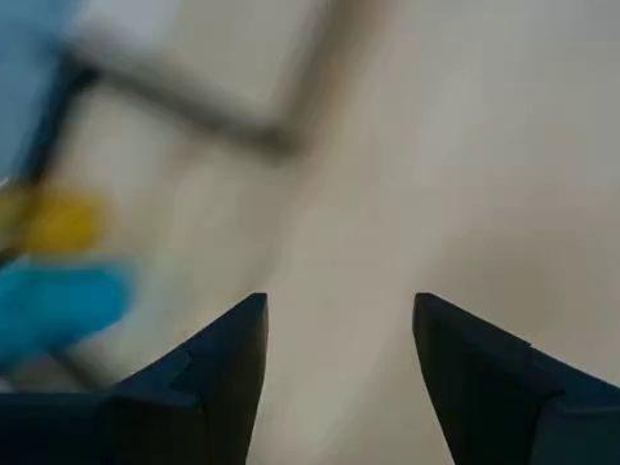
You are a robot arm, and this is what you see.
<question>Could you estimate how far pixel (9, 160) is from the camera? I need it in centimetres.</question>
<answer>About 38.4 cm from the camera.</answer>
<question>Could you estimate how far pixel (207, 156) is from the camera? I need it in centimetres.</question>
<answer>About 32.1 cm from the camera.</answer>
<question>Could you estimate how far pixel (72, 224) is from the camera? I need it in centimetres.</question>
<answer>About 34.7 cm from the camera.</answer>
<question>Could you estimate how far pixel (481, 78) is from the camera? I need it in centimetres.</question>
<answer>About 25.8 cm from the camera.</answer>
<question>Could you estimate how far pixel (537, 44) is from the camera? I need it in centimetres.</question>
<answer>About 24.8 cm from the camera.</answer>
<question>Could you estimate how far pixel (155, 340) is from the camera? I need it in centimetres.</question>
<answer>About 33.1 cm from the camera.</answer>
